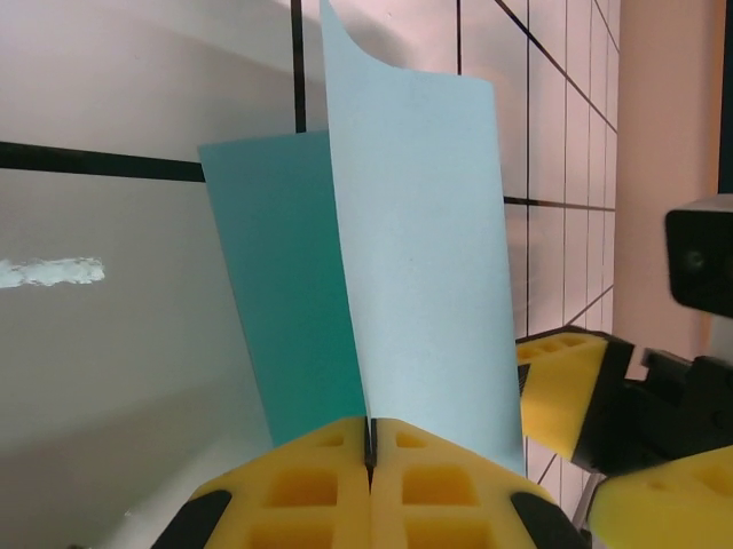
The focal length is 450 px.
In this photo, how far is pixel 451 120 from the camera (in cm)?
11.9

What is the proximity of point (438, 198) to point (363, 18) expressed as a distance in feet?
0.214

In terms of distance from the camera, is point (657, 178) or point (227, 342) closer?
point (227, 342)

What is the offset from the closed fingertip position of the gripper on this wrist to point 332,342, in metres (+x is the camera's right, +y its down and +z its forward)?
(-0.009, -0.018, 0.021)

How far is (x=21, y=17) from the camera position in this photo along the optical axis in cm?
6.9

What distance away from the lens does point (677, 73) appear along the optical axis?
1.864 ft

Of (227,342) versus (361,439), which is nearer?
(361,439)

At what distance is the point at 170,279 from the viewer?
9.0cm

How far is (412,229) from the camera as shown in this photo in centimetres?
11.3

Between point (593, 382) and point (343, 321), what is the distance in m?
0.135

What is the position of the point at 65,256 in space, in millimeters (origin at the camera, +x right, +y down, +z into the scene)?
(-50, -3, 75)

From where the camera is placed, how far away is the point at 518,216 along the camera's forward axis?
0.876 feet

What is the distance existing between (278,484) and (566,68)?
0.384 meters

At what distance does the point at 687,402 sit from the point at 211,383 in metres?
0.180

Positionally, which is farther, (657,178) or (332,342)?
(657,178)

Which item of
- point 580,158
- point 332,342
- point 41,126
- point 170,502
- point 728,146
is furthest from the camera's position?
point 728,146

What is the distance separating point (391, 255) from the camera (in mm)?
109

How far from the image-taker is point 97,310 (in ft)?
0.260

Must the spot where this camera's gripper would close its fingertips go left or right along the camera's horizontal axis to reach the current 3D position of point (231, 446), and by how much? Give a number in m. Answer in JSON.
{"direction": "left", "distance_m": 0.032}

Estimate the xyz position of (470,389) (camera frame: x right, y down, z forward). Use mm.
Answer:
(30, 32, 128)

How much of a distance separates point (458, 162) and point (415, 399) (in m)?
0.064

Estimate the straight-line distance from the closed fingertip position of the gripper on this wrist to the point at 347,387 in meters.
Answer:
0.024

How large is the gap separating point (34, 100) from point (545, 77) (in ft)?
1.021

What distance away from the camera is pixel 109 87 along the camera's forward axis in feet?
0.261

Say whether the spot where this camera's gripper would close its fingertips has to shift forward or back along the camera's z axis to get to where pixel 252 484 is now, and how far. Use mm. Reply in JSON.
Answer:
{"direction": "back", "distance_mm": 28}

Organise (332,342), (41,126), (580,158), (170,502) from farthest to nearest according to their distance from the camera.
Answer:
(580,158) > (332,342) > (170,502) > (41,126)

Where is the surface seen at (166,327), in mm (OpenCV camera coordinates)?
(-39, 10, 90)
